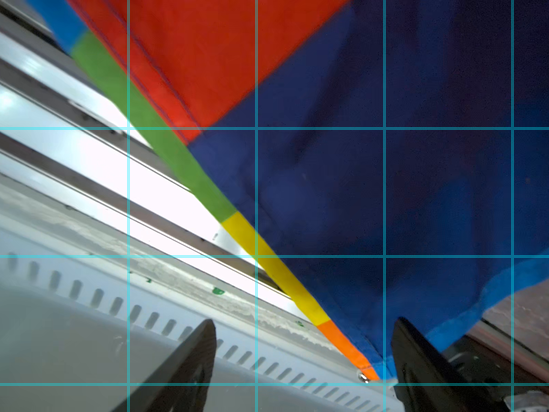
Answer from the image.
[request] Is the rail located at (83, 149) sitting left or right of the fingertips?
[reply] left
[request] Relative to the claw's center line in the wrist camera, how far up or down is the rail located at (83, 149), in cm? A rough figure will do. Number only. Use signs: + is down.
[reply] -6
